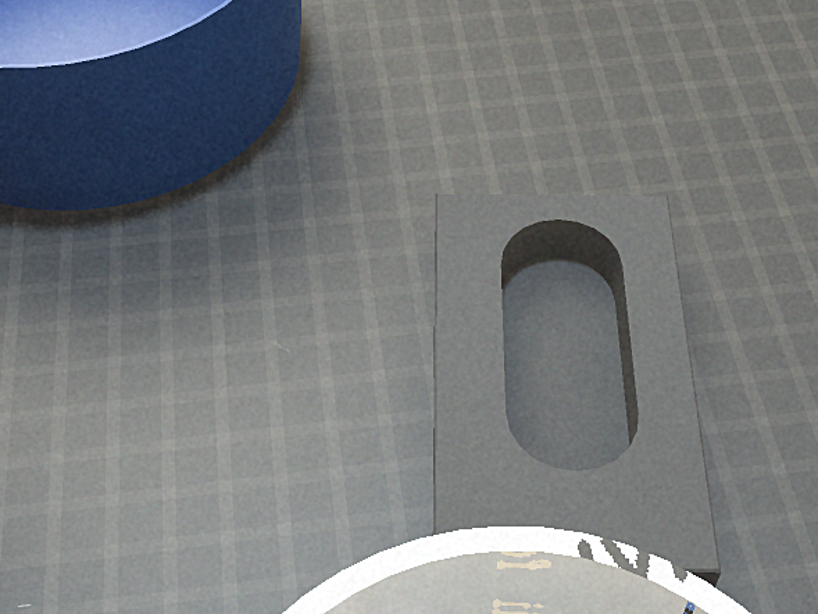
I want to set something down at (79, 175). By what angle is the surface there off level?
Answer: 85 degrees
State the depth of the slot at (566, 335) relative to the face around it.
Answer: 0.014 meters
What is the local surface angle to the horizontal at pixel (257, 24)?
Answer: 89 degrees
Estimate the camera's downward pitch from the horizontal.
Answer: 53 degrees
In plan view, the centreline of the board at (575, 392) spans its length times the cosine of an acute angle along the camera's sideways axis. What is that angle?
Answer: 89 degrees
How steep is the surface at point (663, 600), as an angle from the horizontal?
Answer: 90 degrees
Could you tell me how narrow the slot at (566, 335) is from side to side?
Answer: 0.027 meters
